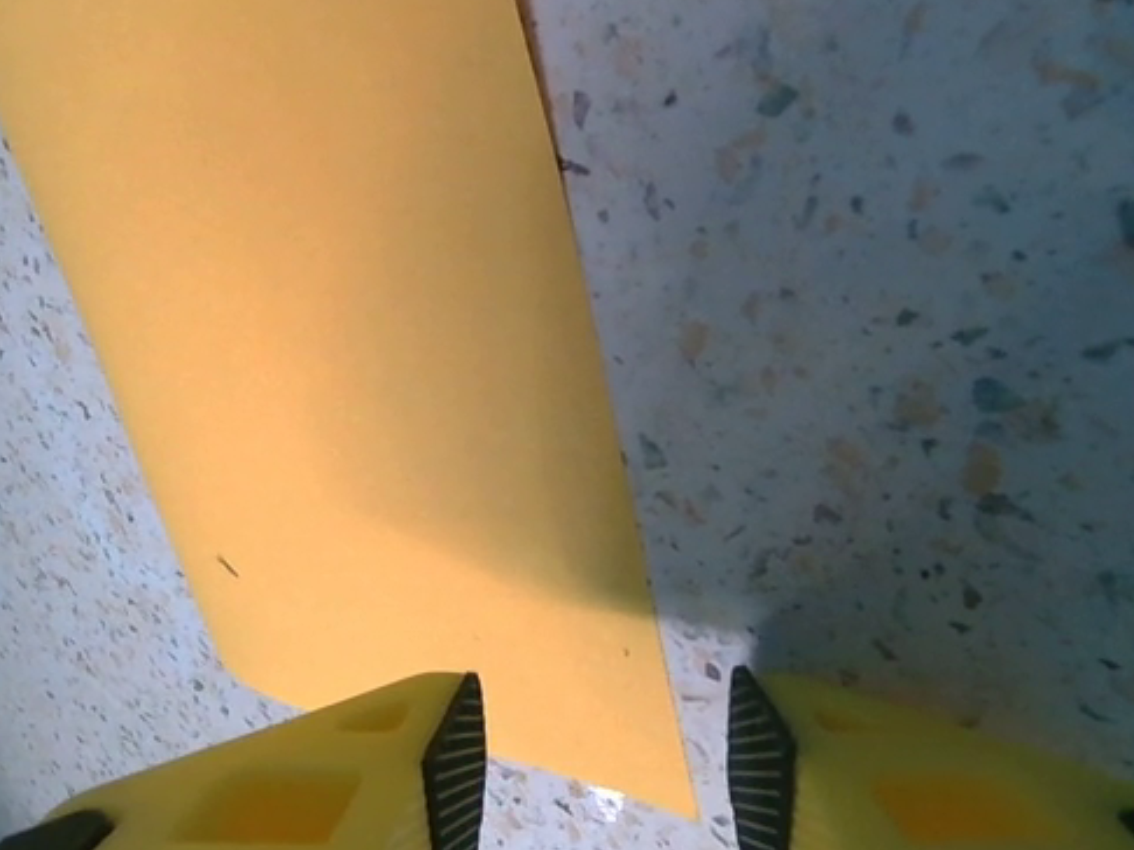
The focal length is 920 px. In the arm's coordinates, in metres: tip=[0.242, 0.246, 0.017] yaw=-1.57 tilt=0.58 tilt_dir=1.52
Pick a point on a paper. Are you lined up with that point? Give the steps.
Paper: pixel (241, 17)
Going straight down, the gripper lands at: (660, 657)
Offset right in the picture ≈ -0.053 m
Offset up in the picture ≈ 0.065 m
Picture right, in the arm's axes = (cos(yaw), sin(yaw)) = (cos(-1.57), sin(-1.57)) = (0.001, -1.000)
Picture up, in the arm's axes = (-sin(yaw), cos(yaw)) = (1.000, 0.001)
Move = offset right * picture right + offset up * picture up = -0.053 * (0.001, -1.000) + 0.065 * (1.000, 0.001) = (0.065, 0.053) m
New position = tip + move = (0.242, 0.246) + (0.065, 0.053) = (0.307, 0.299) m
Distance to move = sqrt(0.065^2 + 0.053^2) = 0.084 m
Lined up (within 0.02 m)? 0.084 >= 0.02, so no
